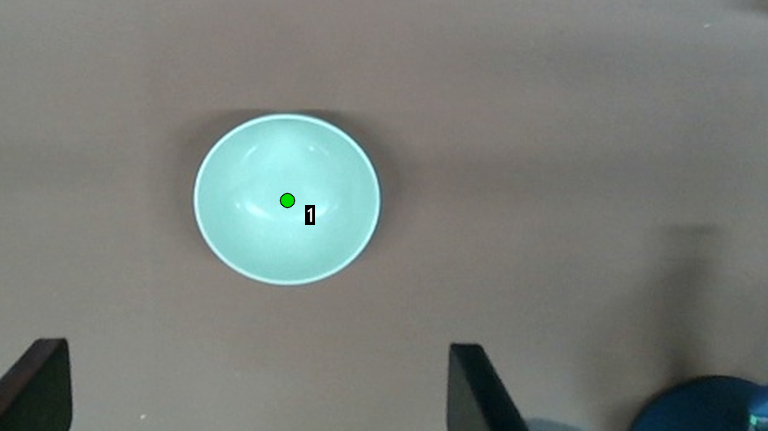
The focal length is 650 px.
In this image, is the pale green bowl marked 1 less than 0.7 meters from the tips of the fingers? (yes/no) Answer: yes
